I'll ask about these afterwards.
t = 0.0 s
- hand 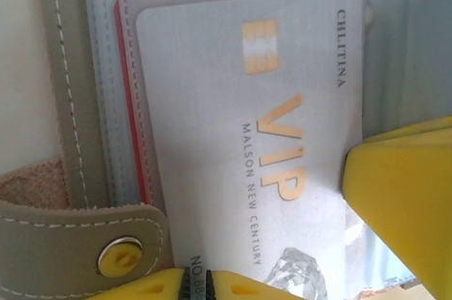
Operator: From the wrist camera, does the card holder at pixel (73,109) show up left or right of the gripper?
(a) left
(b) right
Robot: (a) left
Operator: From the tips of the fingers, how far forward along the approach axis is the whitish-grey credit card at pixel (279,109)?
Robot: 1.6 cm
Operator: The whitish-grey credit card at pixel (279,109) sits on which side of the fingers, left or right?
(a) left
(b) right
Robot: (b) right
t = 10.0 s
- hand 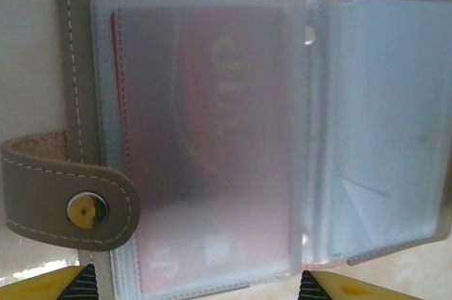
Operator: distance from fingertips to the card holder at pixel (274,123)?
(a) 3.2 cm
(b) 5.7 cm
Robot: (b) 5.7 cm
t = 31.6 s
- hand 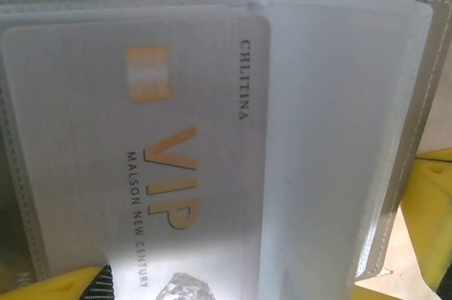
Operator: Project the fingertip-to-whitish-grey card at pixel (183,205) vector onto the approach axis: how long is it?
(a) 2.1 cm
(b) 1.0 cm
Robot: (b) 1.0 cm
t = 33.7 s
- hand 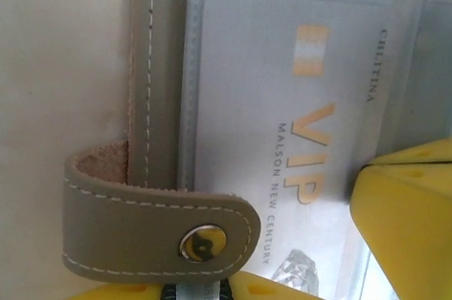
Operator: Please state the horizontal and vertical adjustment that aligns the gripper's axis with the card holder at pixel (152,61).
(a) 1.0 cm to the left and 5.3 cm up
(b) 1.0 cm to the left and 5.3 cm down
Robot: (a) 1.0 cm to the left and 5.3 cm up
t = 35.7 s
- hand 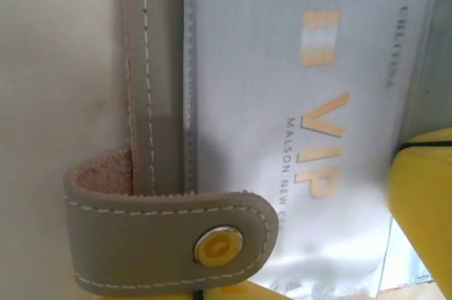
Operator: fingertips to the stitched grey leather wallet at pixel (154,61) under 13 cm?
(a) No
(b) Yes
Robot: (b) Yes
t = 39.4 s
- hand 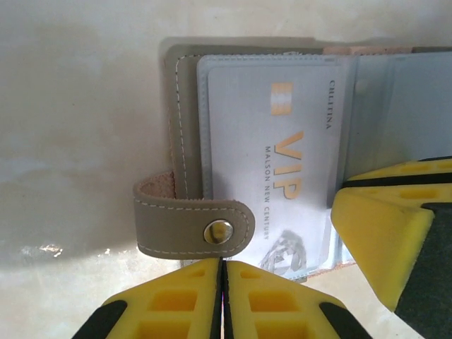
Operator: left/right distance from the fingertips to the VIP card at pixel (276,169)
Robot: 2.0 cm to the right
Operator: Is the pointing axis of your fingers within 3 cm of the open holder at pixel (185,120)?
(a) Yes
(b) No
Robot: (b) No
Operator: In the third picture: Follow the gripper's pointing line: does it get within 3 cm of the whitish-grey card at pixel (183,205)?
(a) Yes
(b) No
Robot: (a) Yes
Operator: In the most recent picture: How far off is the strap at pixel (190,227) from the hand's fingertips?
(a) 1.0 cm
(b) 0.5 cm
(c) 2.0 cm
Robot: (c) 2.0 cm
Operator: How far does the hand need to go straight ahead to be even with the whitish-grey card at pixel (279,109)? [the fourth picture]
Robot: 1.6 cm
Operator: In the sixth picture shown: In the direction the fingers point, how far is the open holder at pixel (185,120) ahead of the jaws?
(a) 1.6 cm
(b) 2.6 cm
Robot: (b) 2.6 cm
